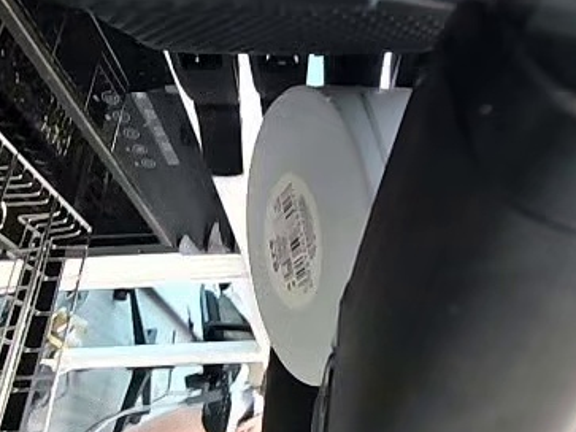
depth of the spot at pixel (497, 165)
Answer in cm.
4.1 centimeters

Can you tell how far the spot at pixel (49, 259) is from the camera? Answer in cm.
69.3 centimeters

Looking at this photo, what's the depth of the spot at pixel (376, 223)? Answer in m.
0.054 meters

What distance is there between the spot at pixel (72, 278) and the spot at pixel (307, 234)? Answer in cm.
67.5 centimeters

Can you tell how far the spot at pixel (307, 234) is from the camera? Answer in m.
0.102 meters

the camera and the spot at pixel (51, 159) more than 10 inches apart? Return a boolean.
True

